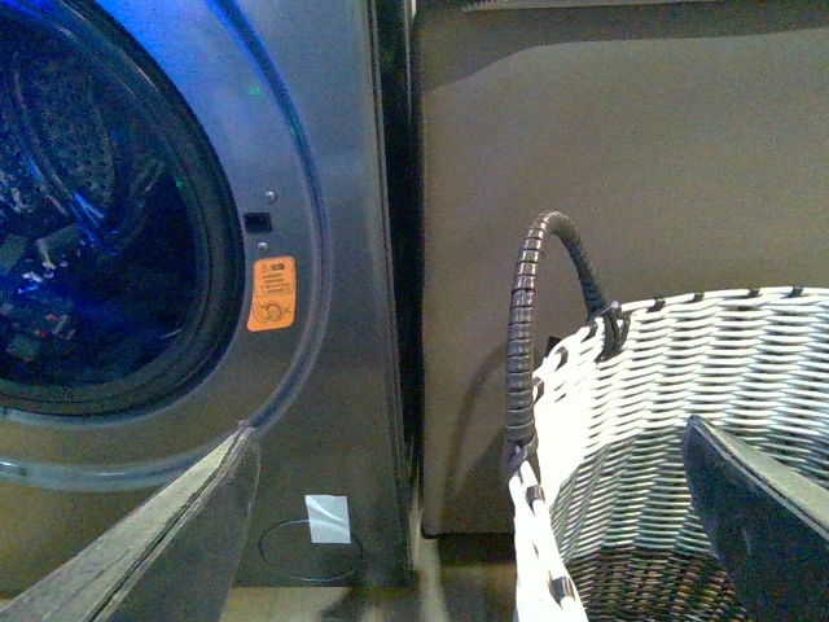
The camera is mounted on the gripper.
Input: In this photo, is the gripper on the right or the left side of the woven white-and-dark basket seen at 674,388?
Output: Left
Input: Say right or left: where are the gripper jaws relative to the looped handle seen at 530,336 in the photo?
Output: Left
Input: If the gripper picked up the looped handle seen at 530,336, would it bring it closer to the camera or farther from the camera to place it at the woven white-and-dark basket seen at 674,388?
Output: Farther
